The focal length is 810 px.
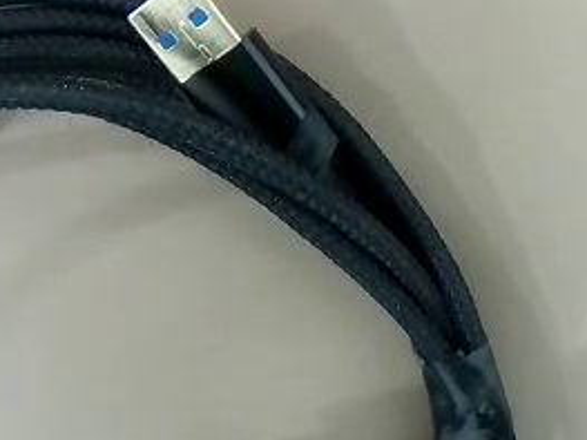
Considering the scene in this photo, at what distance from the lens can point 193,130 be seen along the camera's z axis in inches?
4.37

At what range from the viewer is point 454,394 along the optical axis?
132 millimetres

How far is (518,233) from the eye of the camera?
136 mm

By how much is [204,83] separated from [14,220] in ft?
0.157

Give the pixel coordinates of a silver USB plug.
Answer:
(190, 34)

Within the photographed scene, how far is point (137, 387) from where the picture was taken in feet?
0.490

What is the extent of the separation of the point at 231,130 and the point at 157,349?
0.052 metres

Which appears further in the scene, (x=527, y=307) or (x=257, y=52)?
(x=527, y=307)

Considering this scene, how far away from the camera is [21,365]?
0.148 m

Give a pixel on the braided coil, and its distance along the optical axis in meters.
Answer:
(32, 144), 0.133 meters

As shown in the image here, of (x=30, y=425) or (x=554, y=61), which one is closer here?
(x=554, y=61)

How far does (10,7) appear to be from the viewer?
0.387 feet

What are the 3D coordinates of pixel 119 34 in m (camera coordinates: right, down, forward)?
(-0.026, -0.028, 0.118)

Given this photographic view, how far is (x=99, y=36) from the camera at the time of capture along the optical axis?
4.66 inches

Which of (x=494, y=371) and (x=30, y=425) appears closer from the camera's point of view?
(x=494, y=371)

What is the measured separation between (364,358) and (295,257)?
0.077 feet

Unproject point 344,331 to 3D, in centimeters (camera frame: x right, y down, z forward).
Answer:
(0.9, 2.0, 14.3)

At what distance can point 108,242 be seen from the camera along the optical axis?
5.46 inches
